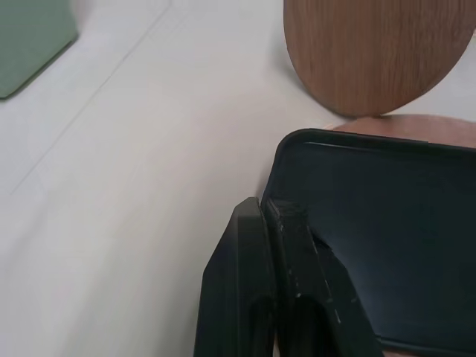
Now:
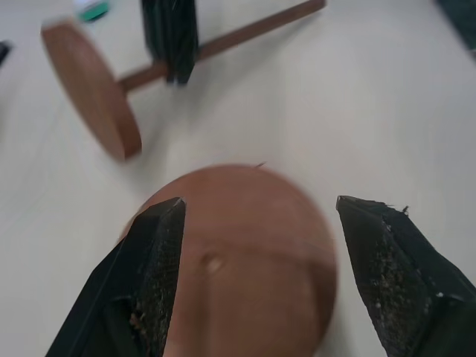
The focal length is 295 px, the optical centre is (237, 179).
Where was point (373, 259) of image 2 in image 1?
on the gripper
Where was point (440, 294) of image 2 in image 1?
on the gripper
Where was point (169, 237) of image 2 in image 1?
on the gripper
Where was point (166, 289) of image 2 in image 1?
on the gripper
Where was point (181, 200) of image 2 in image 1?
on the gripper
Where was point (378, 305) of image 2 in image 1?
on the gripper
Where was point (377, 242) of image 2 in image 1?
on the gripper
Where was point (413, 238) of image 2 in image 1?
on the gripper
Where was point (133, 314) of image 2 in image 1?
on the gripper
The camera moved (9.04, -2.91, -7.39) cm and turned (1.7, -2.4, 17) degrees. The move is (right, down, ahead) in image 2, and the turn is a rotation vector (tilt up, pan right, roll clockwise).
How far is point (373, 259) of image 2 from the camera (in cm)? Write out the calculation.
In image 1: it moves with the camera, so can't triangulate
Estimated depth ~ 7.6 cm
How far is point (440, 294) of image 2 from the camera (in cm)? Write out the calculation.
In image 1: it moves with the camera, so can't triangulate
Estimated depth ~ 5.6 cm
